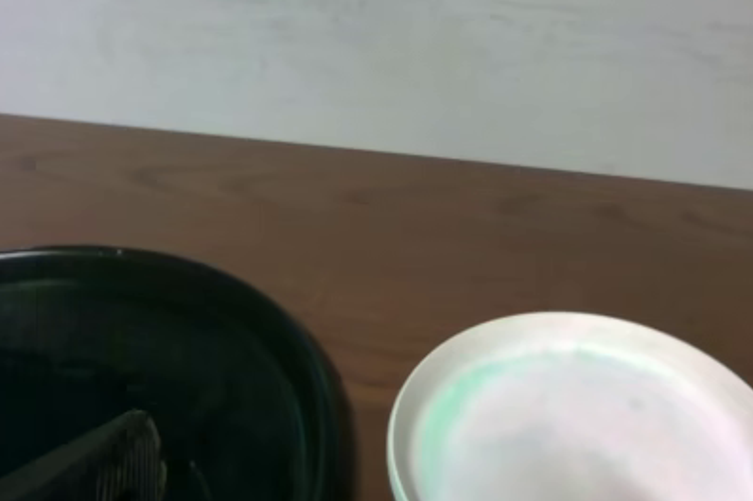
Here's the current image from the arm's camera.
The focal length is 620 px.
- the plate @ (579, 437) forward separation from fingertips along the gripper's axis: 16.9 centimeters
- side offset from the fingertips to the plate @ (579, 437): right 6.2 centimeters
